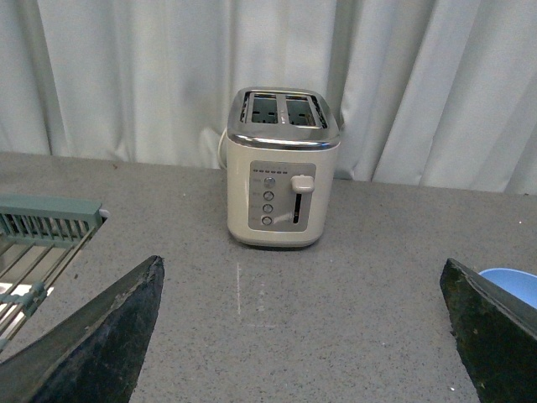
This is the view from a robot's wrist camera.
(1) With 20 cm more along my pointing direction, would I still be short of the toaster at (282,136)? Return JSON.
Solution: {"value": true}
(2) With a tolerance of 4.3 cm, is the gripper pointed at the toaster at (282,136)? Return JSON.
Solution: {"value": false}
